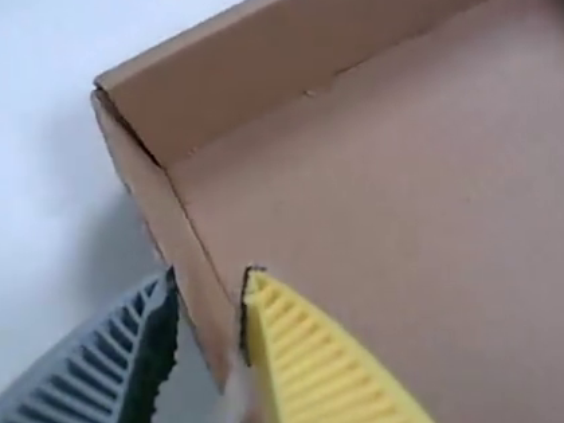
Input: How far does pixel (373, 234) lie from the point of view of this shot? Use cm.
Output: Roughly 18.5 cm.
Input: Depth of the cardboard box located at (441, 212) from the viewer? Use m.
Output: Somewhere near 0.185 m.
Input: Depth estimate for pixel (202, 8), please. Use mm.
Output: It's roughly 200 mm from the lens.
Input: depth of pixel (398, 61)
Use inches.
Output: 7.8 in or so.
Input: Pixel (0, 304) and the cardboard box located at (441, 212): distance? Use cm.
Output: roughly 13.7 cm
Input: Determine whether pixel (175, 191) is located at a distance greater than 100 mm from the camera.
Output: yes
